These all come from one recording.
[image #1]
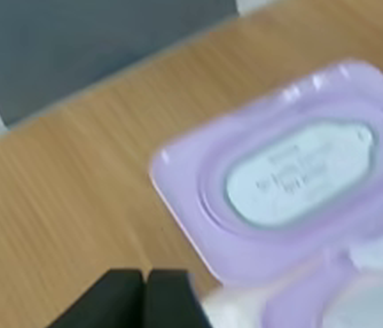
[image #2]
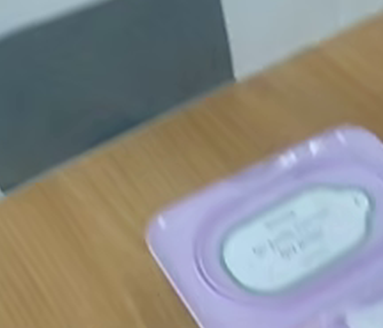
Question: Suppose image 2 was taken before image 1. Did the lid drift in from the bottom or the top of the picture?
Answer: the bottom

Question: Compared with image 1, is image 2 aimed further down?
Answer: no

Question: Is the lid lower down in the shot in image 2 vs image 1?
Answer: yes

